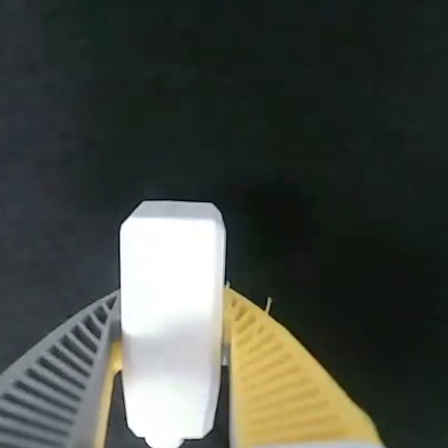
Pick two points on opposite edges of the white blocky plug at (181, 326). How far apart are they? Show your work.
Real size ≈ 2.2 cm
Edge pixels: (121, 326), (222, 326)
Size in pixels = 222 − 121 = 101 px
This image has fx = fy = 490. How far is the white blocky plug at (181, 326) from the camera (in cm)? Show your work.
Depth = focal length × real size / size in pixels = 490 × 2.2 / 101 = 10.7 cm
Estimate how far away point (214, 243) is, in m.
0.102
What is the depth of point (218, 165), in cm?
12.9
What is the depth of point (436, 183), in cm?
12.8
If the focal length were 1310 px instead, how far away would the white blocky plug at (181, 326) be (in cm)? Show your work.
Depth = focal length × real size / size in pixels = 1310 × 2.2 / 101 = 28.5 cm
